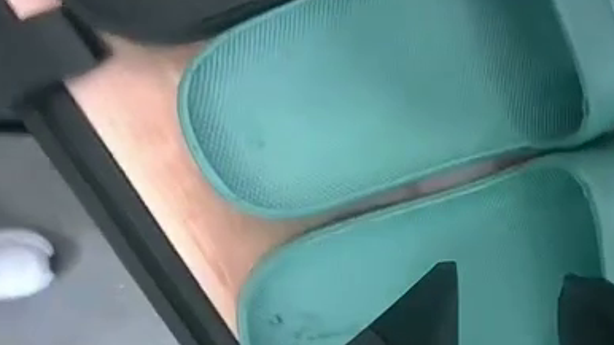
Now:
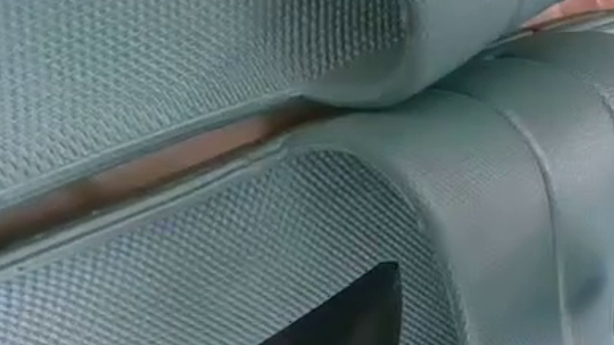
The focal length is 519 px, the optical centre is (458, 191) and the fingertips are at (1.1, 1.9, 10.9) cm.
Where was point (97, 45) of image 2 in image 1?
[433, 115]
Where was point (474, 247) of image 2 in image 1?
[609, 223]
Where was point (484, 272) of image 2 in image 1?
[613, 237]
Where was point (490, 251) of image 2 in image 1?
out of view
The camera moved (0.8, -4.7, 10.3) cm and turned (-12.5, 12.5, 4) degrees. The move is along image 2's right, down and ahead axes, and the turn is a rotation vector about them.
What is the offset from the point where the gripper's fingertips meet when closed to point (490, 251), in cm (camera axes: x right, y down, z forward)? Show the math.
In image 1: out of view, so can't triangulate
Depth by eye: about 9.3 cm
Right of the camera = (x - centre x) * depth / focal length = (490 - 458) * 9.3 / 519 = 0.6 cm
Down from the camera = (y - centre y) * depth / focal length = (251 - 191) * 9.3 / 519 = 1.1 cm
Offset = (right, down, depth) - fingertips = (0.6, 1.1, 9.3) - (1.1, 1.9, 10.9) = (-0.5, -0.8, -1.6) cm
Is that point where the fingertips would close? maybe
